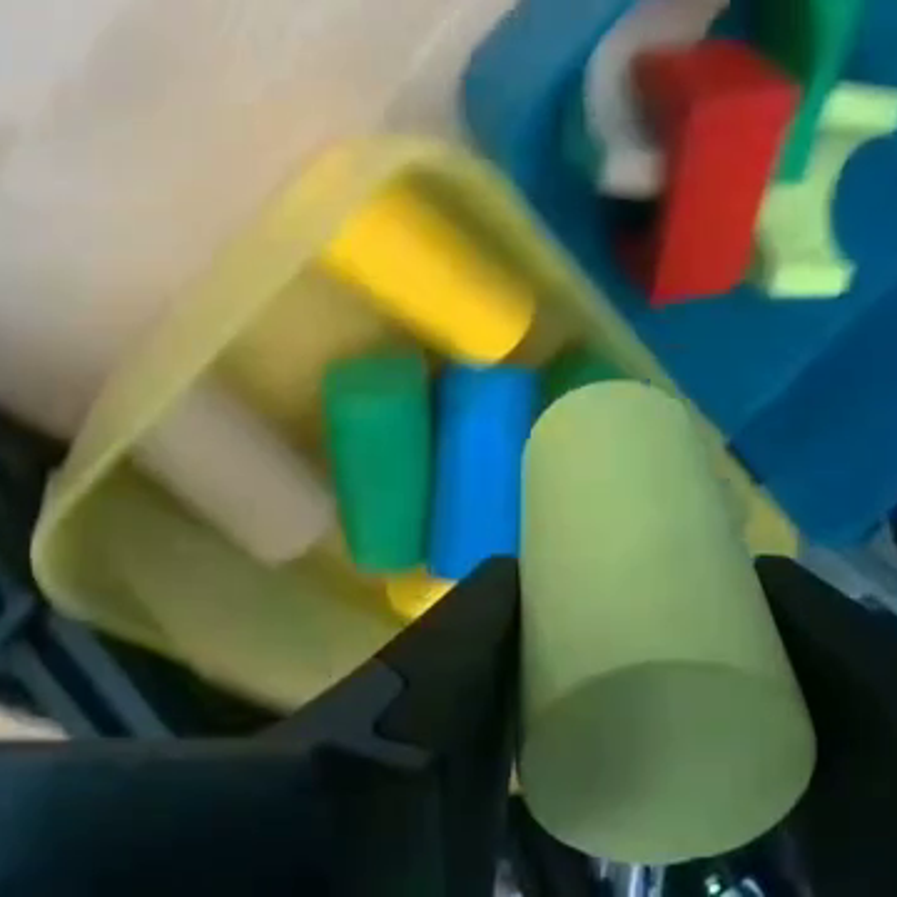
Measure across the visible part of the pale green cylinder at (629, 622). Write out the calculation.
Actual span: about 2.6 cm
Edges: (521, 621), (772, 624)
Span in the image = sqrt((772 - 521)^2 + (624 - 621)^2) = 251 px
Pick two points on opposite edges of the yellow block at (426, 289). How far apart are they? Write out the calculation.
Actual span: about 2.8 cm
Edges: (401, 321), (468, 237)
Span in the image = sqrt((468 - 401)^2 + (321 - 237)^2) = 107 px
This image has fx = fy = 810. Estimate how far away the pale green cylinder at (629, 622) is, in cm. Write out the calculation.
Depth = focal length * actual span / span in the image = 810 * 2.6 / 251 = 8.4 cm
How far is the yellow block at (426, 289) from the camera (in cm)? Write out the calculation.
Depth = focal length * actual span / span in the image = 810 * 2.8 / 107 = 21.2 cm
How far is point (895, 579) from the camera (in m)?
0.974
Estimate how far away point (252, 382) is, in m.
0.228
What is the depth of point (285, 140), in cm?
19.9
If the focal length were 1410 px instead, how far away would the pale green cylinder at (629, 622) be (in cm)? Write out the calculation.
Depth = focal length * actual span / span in the image = 1410 * 2.6 / 251 = 14.6 cm
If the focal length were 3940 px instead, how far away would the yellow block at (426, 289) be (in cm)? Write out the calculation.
Depth = focal length * actual span / span in the image = 3940 * 2.8 / 107 = 103.1 cm
